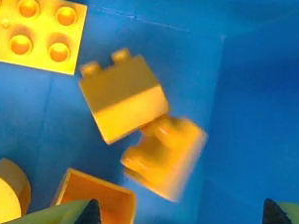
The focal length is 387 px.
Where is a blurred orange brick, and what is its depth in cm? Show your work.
Position in the image: (162, 157)
Opposite edges: (145, 187), (179, 119)
Span in pixels = sqrt((179 - 145)^2 + (187 - 119)^2) = 76 px
True span ≈ 3.1 cm
Depth = focal length * true span / span in pixels = 387 * 3.1 / 76 = 15.8 cm
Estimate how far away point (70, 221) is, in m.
0.076
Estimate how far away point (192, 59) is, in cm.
20.1
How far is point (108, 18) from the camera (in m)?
0.190
